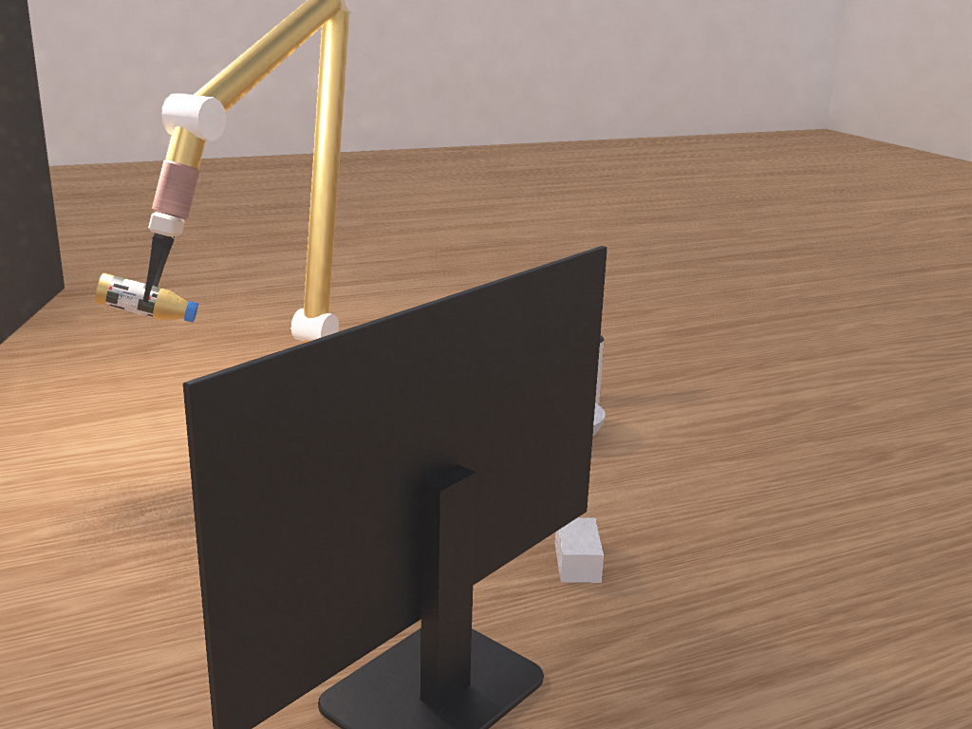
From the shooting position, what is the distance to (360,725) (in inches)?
42.55

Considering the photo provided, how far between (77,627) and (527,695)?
55.3 centimetres

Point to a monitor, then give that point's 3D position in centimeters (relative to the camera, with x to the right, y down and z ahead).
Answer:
(391, 499), at (-9.2, 13.2, 99.3)

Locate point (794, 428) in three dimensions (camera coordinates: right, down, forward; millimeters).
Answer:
(553, 115, 1830)

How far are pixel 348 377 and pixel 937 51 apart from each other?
4436 mm

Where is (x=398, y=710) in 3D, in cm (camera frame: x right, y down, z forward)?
(-9.5, 37.5, 110.4)

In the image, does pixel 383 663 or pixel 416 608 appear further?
pixel 383 663

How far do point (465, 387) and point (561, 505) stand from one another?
0.28 meters

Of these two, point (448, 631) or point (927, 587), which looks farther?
point (927, 587)

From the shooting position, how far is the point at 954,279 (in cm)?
274.2

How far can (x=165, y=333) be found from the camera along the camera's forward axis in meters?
2.18

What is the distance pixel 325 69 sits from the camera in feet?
5.86

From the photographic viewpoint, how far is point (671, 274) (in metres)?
2.70

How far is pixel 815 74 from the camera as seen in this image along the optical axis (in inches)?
199.32

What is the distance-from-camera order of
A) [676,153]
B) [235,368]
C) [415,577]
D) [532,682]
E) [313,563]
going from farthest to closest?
[676,153], [532,682], [415,577], [313,563], [235,368]

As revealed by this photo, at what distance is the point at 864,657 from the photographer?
48.39 inches

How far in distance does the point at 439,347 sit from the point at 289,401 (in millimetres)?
186

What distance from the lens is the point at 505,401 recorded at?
1.10 m
